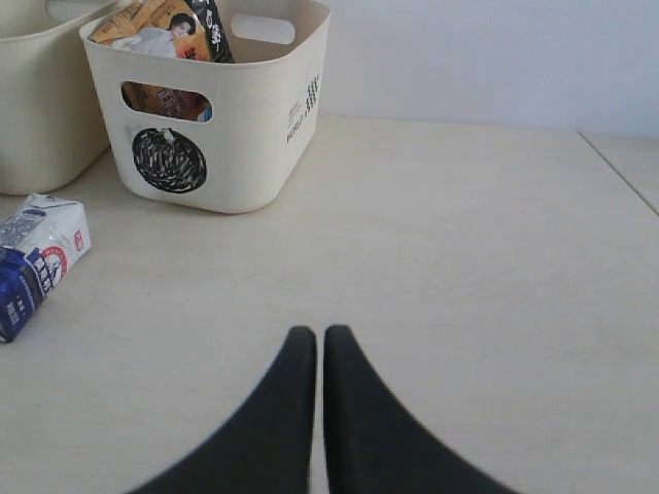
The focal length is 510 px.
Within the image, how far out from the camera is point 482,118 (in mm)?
665

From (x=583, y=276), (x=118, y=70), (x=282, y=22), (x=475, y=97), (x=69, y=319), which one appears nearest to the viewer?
(x=69, y=319)

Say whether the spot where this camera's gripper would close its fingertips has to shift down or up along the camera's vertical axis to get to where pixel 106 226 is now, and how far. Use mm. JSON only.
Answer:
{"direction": "up", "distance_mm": 31}

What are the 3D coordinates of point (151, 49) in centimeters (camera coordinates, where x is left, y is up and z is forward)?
(14.9, 14.9, 43.4)

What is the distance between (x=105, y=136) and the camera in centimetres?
52.6

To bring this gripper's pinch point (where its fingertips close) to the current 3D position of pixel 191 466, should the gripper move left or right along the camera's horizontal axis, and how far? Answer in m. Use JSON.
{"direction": "left", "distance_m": 0.017}

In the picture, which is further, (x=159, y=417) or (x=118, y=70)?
(x=118, y=70)

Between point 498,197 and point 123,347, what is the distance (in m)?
0.379

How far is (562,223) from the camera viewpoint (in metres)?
0.491

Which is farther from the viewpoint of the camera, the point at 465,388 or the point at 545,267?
the point at 545,267

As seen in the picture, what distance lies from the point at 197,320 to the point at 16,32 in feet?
1.477

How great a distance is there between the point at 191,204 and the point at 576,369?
0.332 metres

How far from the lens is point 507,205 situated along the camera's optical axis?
1.679ft

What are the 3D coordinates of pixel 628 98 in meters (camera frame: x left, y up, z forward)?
(-0.378, 0.161, 0.645)

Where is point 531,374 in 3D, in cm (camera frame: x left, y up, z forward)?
(-13.5, -9.8, 33.9)

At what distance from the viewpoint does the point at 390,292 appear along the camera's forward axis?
39.4 cm

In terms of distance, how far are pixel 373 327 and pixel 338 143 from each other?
292mm

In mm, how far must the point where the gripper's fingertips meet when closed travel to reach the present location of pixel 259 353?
227

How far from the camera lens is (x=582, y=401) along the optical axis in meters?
0.324

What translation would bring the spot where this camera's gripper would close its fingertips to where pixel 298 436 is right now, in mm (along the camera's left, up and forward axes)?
(4, 2, -47)

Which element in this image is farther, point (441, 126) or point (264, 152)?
point (441, 126)

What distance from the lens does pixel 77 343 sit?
334 mm

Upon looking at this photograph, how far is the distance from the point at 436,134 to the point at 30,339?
488 millimetres

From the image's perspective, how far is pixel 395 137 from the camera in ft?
2.045

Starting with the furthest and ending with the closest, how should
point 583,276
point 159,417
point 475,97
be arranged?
point 475,97, point 583,276, point 159,417

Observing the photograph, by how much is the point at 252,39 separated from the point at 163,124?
0.233 meters

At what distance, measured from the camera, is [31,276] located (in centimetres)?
33.5
